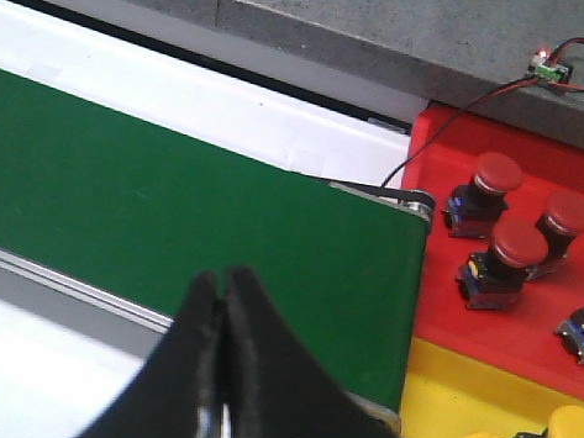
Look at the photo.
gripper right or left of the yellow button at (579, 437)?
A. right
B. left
B
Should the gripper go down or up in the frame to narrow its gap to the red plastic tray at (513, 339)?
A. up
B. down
B
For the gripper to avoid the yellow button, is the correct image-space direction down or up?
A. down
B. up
B
